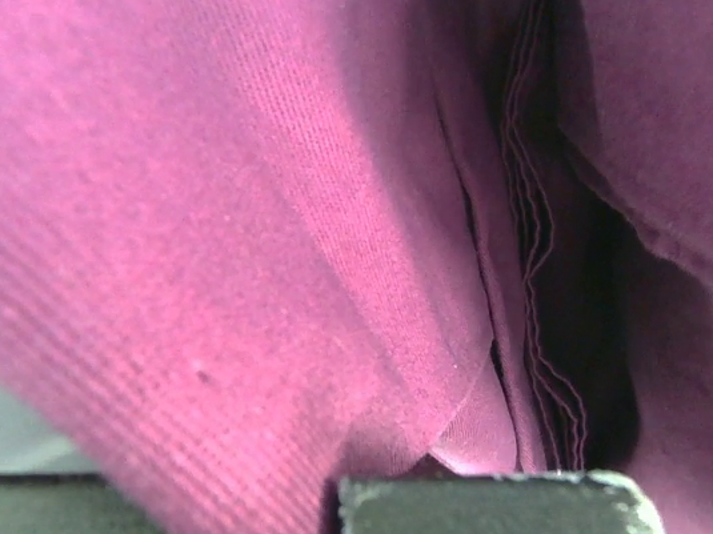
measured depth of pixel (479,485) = 3.3 cm
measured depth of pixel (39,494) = 3.3 cm
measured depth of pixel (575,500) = 3.2 cm
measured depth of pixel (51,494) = 3.3 cm
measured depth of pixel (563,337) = 14.6 cm
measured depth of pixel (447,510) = 3.2 cm
